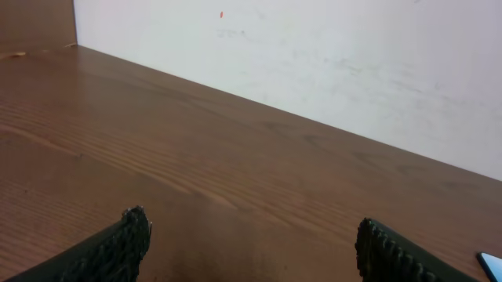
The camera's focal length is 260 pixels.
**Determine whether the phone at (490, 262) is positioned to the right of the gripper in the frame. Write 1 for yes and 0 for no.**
1

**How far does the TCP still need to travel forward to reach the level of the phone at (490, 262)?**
Looking down the gripper's axis, the fingertips are behind the phone at (490, 262) by 6.7 inches.

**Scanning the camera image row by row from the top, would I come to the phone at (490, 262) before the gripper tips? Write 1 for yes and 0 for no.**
0.

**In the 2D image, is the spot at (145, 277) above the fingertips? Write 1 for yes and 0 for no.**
0.

